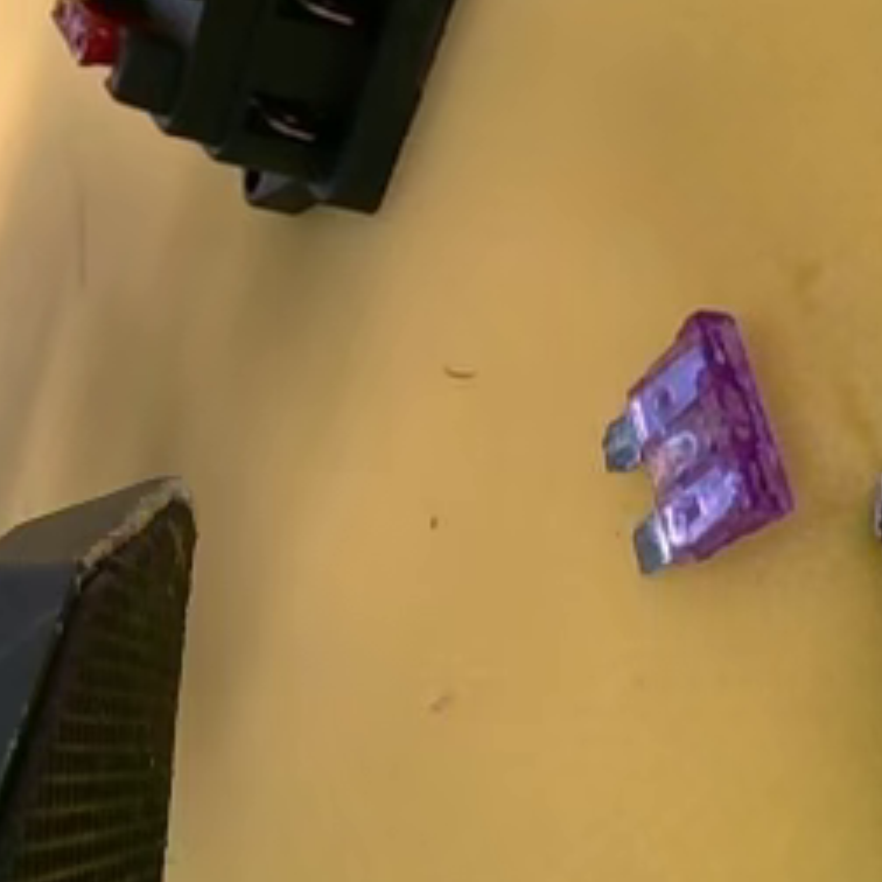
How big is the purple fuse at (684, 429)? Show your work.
Real size ≈ 1.7 cm
Opposite edges: (662, 360), (723, 550)
Size in pixels = sqrt((723 - 662)^2 + (550 - 360)^2) = 200 px
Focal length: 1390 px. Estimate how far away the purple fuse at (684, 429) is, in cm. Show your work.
Distance = focal length * real size / size in pixels = 1390 * 1.7 / 200 = 11.8 cm
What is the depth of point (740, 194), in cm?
11.7
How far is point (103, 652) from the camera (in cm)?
7.7
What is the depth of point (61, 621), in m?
0.073
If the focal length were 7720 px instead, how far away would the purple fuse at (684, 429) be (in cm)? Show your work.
Distance = focal length * real size / size in pixels = 7720 * 1.7 / 200 = 65.6 cm
